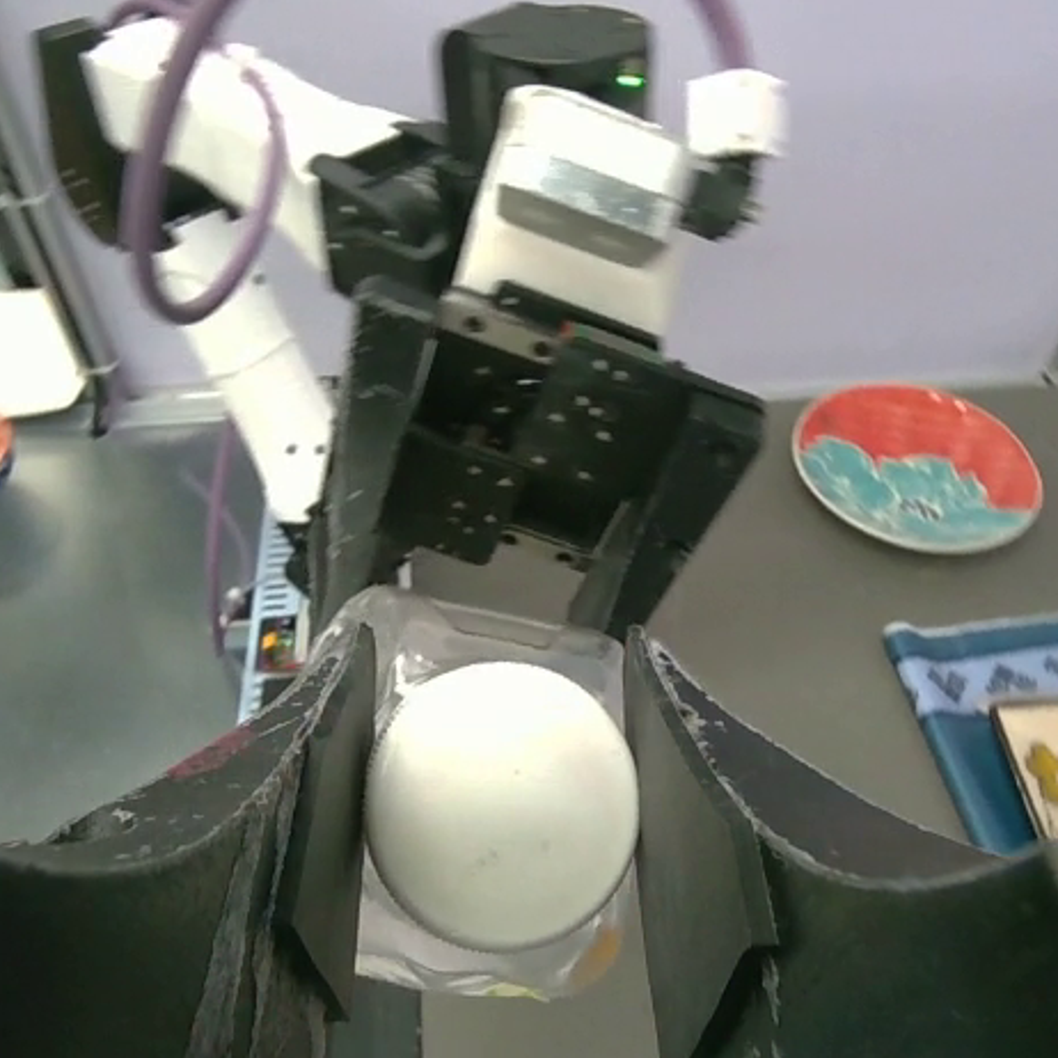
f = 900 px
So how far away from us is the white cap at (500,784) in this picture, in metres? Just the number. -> 0.116
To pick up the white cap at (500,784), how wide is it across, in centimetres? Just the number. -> 3.6
